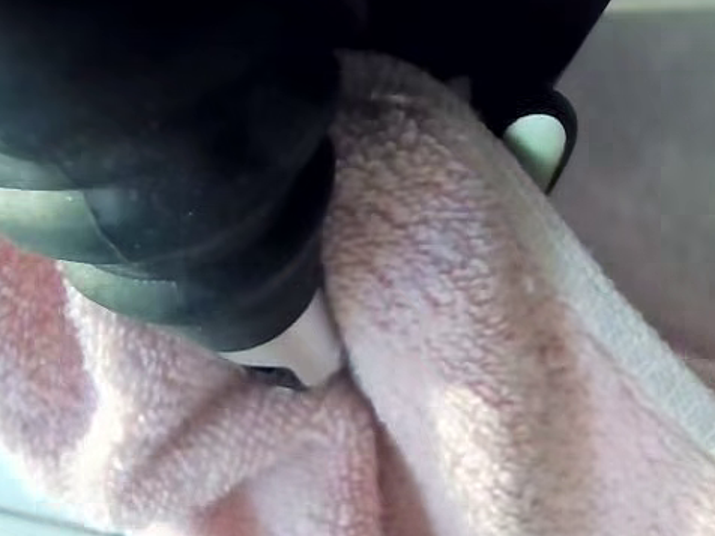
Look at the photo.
Prompt: Please report the distance between the lens and pixel column 286, row 406. (Unit: cm) Round it. Return JSON.
Response: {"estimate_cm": 8}

Prompt: how far away is pixel column 141, row 231 from the camera in this shot
(Unit: cm) Round it. Return JSON.
Response: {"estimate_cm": 5}

Prompt: Is pixel column 367, row 460 farther from the camera than pixel column 266, row 143, or is it the other way around? Return JSON.
Response: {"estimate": "pixel column 367, row 460"}

Prompt: how far away is pixel column 144, row 377 from the camera in this shot
(Unit: cm) Round it. Return JSON.
Response: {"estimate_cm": 8}

Prompt: For this image, determine the depth of pixel column 188, row 329. (Unit: cm) Round it. Return JSON.
Response: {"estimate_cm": 6}

Prompt: In this picture, how far from the camera is pixel column 206, row 239? (Unit: cm) Round it. Return JSON.
Response: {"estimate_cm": 6}

